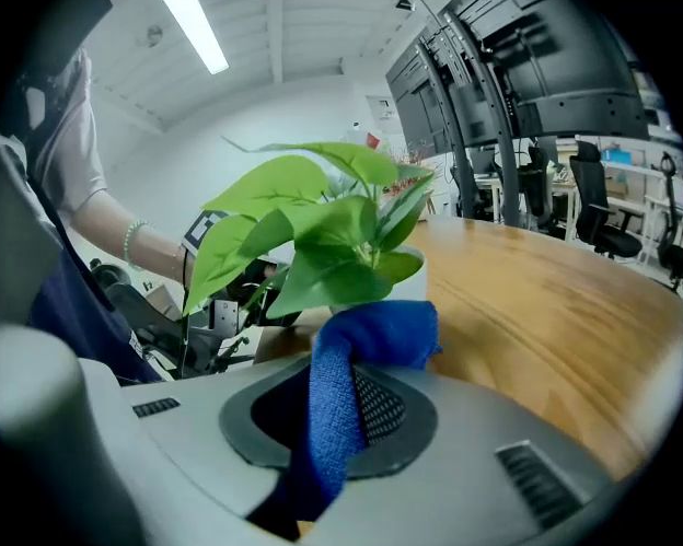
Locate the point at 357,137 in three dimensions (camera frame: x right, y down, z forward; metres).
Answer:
(0.161, -1.294, 1.319)

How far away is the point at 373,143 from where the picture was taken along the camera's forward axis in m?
1.372

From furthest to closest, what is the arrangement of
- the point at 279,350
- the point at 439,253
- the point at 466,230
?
the point at 466,230 → the point at 439,253 → the point at 279,350

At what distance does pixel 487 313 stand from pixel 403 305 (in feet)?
0.405

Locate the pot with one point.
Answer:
(419, 290)

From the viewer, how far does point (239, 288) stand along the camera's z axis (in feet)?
0.527

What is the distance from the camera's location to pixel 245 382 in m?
0.060

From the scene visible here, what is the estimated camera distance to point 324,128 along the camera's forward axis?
62.69 inches

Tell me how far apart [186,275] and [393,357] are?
8.77 inches

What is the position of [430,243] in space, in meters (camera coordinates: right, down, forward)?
(0.209, -0.069, 0.359)

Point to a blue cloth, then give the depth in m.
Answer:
(348,368), 0.086 m

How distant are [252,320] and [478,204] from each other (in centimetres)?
266.7

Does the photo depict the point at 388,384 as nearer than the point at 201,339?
Yes

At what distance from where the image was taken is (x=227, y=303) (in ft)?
0.494

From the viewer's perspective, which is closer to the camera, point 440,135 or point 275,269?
point 275,269

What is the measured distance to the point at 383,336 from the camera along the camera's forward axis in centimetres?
10.3

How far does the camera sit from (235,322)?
152 mm

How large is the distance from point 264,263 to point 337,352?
12.2 cm

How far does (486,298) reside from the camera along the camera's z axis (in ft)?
0.545
